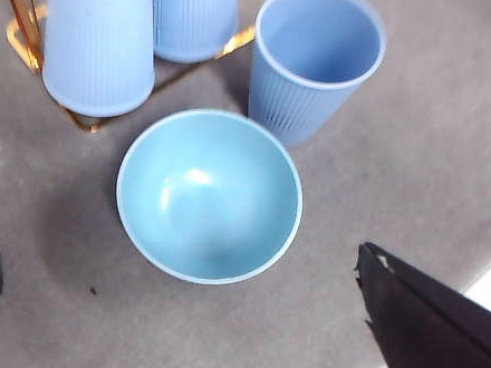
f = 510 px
[request] You're looking through the wrist camera. How would you move to aim straight at the cup at (x=320, y=39)? (Unit: centimeters) Leave out the unit. Positive means right and up.
[reply] 10.3, 0.9
[request] Tell me if the bowl at (x=209, y=190) is further right than the fingers. Yes or no?
[reply] Yes.
[request] Find the depth of the bowl at (x=209, y=190). (Unit: centimeters) Leave out the unit.
[reply] 38.1
